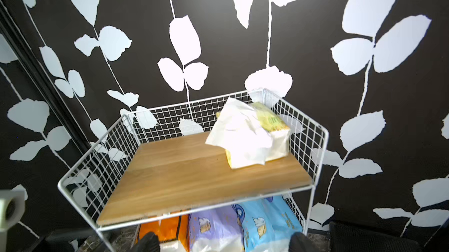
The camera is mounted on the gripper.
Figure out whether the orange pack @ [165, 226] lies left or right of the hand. left
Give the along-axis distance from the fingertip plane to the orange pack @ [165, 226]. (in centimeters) 14.8 cm
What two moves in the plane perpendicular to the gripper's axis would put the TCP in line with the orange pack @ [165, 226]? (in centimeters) left 10.4 cm, down 17.9 cm
